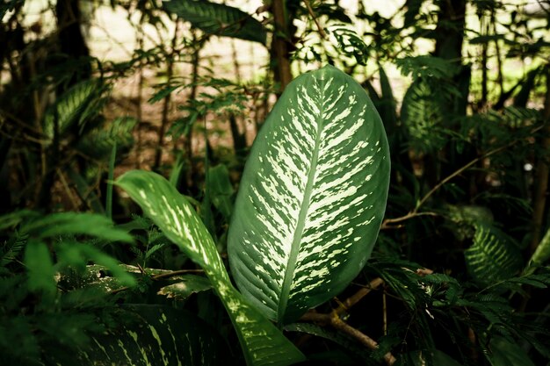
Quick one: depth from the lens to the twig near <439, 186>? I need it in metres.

Looks like 1.058m.

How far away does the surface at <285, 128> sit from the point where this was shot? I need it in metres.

It's 0.760m away.

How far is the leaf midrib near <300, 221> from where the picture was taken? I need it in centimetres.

Roughly 75.5cm from the viewpoint.

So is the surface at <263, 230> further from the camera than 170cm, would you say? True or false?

False

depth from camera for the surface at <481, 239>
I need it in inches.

It's 38.6in away.

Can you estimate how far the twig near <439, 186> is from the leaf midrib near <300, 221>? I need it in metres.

It comes to 0.369m.

